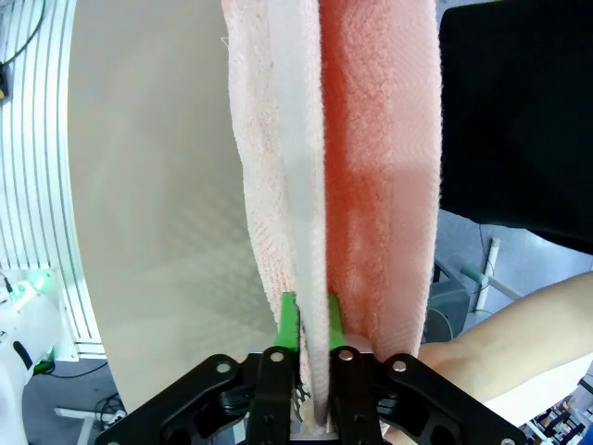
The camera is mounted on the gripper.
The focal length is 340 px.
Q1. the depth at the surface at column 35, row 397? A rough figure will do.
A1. 145 cm

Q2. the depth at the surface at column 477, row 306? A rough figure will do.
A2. 187 cm

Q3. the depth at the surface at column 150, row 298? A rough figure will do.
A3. 51 cm

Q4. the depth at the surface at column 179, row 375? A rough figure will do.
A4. 57 cm

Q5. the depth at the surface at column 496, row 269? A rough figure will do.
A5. 192 cm

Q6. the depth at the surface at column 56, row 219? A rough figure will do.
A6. 56 cm

